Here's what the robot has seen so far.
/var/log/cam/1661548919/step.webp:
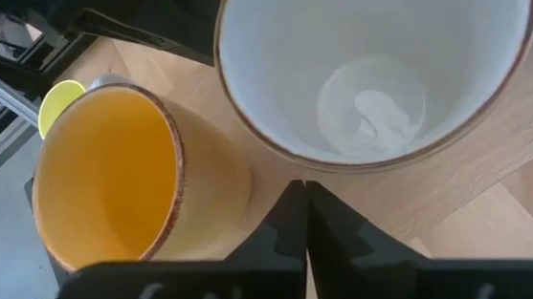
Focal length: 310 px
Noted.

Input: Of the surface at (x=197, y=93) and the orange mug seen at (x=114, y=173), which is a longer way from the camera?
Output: The surface at (x=197, y=93)
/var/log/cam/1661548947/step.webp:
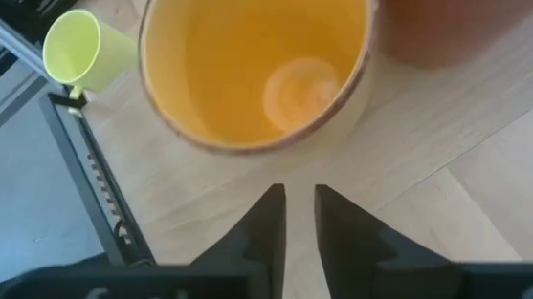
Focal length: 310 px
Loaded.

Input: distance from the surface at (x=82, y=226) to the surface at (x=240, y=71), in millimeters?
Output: Around 1690 mm
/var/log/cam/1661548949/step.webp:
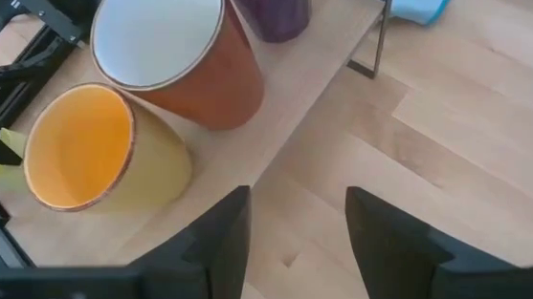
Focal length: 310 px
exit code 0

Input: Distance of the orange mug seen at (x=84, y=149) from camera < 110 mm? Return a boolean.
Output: False
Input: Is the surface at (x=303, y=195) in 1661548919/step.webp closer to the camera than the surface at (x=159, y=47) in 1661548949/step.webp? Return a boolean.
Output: True
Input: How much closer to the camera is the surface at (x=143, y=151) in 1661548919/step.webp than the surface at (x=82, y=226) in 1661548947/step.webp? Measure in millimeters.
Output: 1377 mm
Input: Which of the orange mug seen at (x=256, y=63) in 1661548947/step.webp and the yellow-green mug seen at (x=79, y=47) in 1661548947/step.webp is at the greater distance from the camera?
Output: The yellow-green mug
